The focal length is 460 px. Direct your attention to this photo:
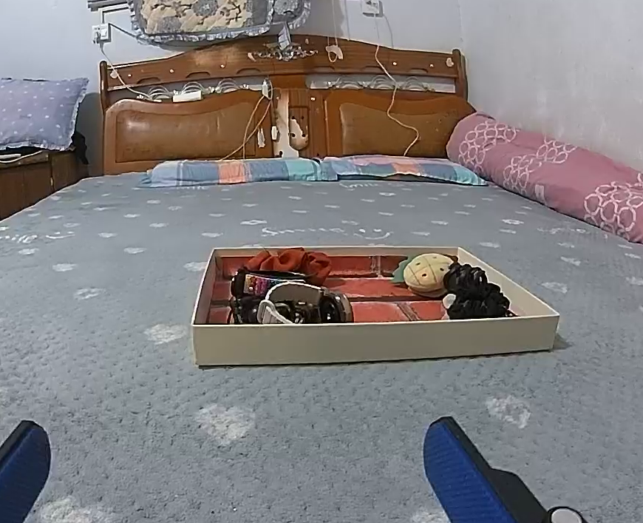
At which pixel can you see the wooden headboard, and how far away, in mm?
(281,120), 1991 mm

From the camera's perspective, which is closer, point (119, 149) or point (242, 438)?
point (242, 438)

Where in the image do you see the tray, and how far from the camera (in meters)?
(372,339), 0.357 meters

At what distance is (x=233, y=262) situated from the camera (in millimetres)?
562

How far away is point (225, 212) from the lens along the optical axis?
103.0 centimetres

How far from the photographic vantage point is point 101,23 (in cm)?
186.5

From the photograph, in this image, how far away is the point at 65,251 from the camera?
0.672 m

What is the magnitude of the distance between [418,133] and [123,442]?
200.7cm

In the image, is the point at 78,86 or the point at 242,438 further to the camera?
the point at 78,86

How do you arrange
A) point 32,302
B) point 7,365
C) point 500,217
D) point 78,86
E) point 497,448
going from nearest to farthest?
1. point 497,448
2. point 7,365
3. point 32,302
4. point 500,217
5. point 78,86

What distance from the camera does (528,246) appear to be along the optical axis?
0.772 m

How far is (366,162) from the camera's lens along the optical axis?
70.09 inches

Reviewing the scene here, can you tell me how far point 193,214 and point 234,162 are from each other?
0.698 m

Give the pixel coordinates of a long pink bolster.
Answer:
(626, 203)

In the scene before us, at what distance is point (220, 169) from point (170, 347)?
51.95 inches

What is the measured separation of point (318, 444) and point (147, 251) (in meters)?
0.516

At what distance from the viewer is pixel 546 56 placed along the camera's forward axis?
149.5cm

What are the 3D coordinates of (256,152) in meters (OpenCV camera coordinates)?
(-0.273, -0.483, 1.963)

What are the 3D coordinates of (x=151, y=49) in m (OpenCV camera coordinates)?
(-0.780, -1.055, 1.950)

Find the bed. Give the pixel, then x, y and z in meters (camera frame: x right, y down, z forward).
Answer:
(102, 387), at (-0.159, 0.092, 0.299)

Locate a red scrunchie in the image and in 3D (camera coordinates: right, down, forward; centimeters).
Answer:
(294, 262), at (-2.8, 0.1, 48.4)

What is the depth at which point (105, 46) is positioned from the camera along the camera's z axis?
1903 mm
